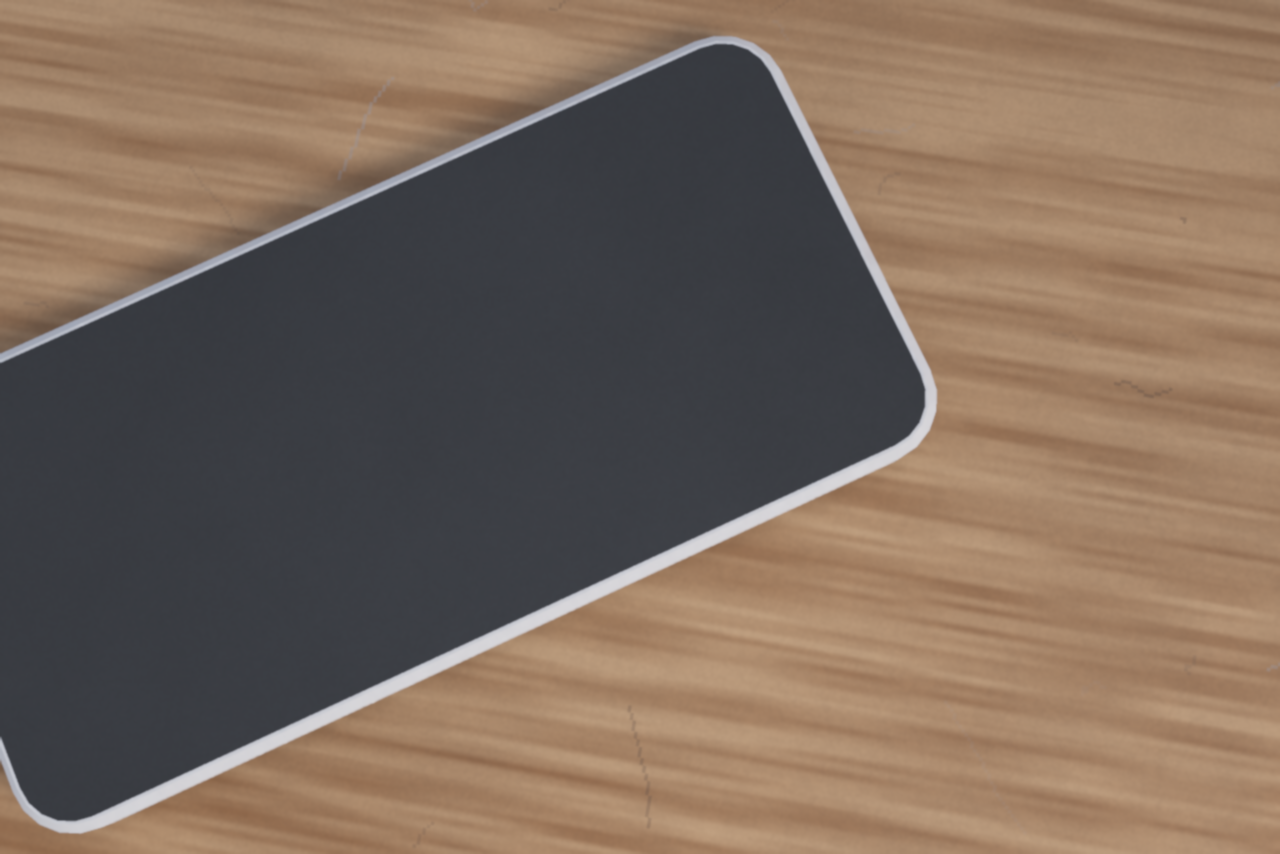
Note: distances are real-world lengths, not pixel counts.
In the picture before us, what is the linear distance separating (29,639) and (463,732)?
0.226 ft

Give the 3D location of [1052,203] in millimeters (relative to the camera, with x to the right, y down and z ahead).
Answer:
(68, -37, 224)

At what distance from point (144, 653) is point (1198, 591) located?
0.544ft

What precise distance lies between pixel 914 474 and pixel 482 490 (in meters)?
0.069

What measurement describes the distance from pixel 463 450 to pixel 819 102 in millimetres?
83

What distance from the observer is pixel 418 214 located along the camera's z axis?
0.218 meters

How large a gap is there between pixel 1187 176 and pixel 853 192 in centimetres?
5.5

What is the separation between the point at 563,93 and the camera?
0.229 meters

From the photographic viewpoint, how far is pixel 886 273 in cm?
22.3

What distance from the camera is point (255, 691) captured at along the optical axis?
8.22 inches

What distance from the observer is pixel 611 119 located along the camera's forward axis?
22.0 centimetres

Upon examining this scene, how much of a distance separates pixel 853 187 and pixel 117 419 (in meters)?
0.125

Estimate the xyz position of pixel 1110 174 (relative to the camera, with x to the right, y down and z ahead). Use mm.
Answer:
(78, -42, 225)

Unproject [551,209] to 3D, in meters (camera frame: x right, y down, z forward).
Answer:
(-0.014, -0.035, 0.218)

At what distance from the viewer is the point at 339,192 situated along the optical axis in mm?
228

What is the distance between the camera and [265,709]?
8.21 inches

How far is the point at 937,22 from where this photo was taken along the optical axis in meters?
0.229

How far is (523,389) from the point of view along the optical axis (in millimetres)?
214
